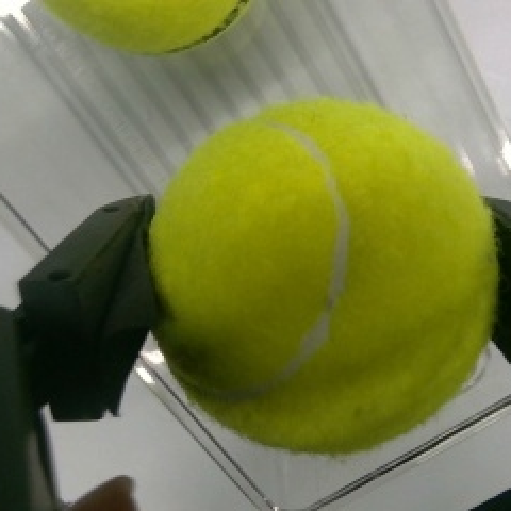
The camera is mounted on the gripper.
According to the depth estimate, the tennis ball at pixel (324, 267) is 75 mm from the camera.
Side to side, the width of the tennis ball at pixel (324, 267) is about 65 mm.
